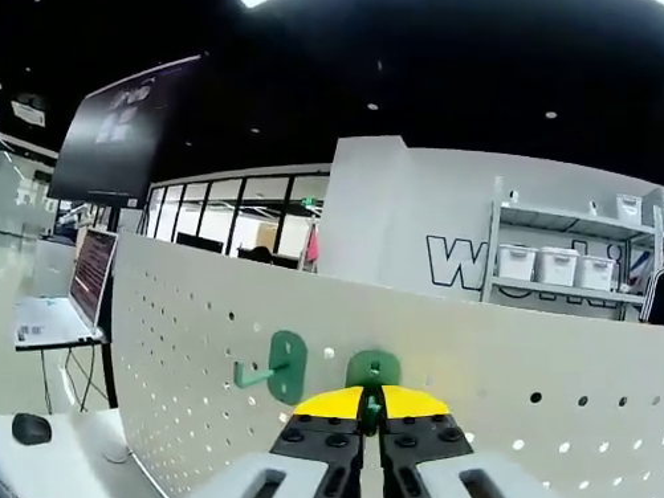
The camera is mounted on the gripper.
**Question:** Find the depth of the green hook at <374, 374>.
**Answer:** around 11.8 cm

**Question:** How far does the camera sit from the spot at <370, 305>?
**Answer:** around 13.1 cm

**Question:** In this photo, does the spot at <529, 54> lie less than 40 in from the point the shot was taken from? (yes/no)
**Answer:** no

